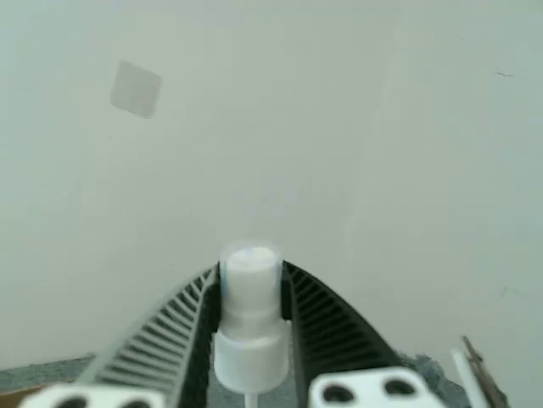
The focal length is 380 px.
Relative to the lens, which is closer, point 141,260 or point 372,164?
point 141,260

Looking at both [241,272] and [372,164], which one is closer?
[241,272]

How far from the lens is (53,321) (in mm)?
500

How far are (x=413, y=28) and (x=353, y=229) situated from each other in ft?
1.403

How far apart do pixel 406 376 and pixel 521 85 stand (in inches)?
28.09

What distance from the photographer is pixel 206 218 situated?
622 millimetres

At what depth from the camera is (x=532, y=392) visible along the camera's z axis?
59.8 centimetres

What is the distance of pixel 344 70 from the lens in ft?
2.455

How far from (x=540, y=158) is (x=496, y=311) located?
259 millimetres

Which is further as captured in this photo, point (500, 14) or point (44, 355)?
point (500, 14)

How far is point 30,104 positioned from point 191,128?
0.667 ft

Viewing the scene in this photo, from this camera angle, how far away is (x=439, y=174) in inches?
28.30

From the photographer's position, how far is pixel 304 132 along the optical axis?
28.25 inches

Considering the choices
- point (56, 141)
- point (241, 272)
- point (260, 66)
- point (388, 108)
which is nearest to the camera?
point (241, 272)

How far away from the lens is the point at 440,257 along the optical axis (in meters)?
0.715

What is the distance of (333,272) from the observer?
2.900ft

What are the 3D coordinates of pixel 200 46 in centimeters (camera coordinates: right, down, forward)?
(-9.9, -22.6, 54.6)

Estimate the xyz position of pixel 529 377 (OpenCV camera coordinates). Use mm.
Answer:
(410, 271, 603)

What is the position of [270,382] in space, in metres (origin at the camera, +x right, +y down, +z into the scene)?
(0.000, 0.059, 0.129)

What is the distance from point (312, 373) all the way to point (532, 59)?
733mm

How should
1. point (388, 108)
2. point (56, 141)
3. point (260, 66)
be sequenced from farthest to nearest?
1. point (388, 108)
2. point (260, 66)
3. point (56, 141)

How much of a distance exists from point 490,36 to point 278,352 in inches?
29.11

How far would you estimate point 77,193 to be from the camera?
48.6 cm
